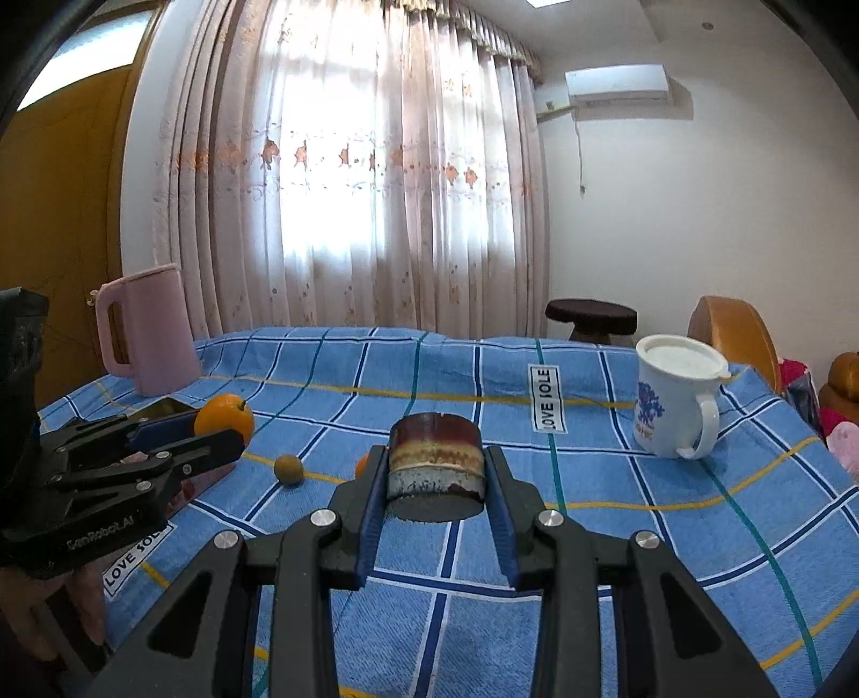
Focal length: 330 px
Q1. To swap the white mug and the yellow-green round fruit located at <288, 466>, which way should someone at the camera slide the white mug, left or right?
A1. left

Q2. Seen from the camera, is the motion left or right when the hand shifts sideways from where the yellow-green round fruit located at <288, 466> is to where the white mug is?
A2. right

